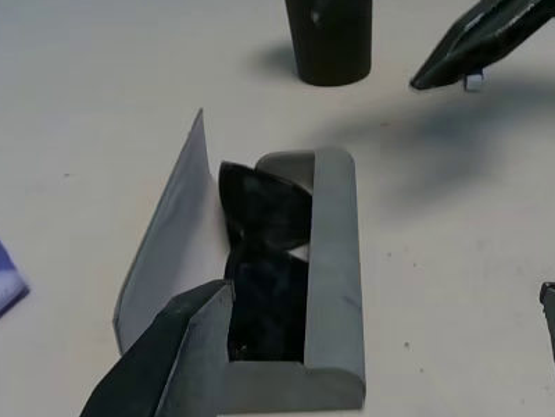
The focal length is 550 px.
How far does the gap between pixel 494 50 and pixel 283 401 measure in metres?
0.183

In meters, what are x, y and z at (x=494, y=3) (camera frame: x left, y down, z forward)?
(-0.100, -0.094, 0.246)

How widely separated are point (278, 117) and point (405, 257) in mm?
177

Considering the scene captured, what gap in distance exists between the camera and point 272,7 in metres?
0.617

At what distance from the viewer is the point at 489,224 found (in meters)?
0.264

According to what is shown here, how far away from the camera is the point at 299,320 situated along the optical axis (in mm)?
219

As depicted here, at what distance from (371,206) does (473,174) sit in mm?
64

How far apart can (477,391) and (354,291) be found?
0.060 meters

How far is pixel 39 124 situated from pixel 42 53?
0.589 ft

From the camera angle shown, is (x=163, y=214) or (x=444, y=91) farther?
(x=444, y=91)

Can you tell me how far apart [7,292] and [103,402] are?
0.206m

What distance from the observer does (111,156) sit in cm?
38.2

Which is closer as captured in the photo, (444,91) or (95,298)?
(95,298)

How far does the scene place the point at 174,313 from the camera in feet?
0.333

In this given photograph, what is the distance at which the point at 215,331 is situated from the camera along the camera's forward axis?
4.30 inches

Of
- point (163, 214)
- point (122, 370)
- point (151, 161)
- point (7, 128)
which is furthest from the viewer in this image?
point (7, 128)

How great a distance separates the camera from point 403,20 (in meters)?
0.532

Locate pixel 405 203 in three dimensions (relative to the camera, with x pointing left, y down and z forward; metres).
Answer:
(-0.069, -0.003, 0.288)

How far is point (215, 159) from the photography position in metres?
0.359

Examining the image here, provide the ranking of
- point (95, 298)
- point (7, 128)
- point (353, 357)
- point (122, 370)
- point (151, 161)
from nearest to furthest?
1. point (122, 370)
2. point (353, 357)
3. point (95, 298)
4. point (151, 161)
5. point (7, 128)

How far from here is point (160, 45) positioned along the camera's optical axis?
1.838 feet

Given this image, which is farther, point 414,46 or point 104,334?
point 414,46

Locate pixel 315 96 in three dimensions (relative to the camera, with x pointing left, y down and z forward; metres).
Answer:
(-0.030, -0.084, 0.415)
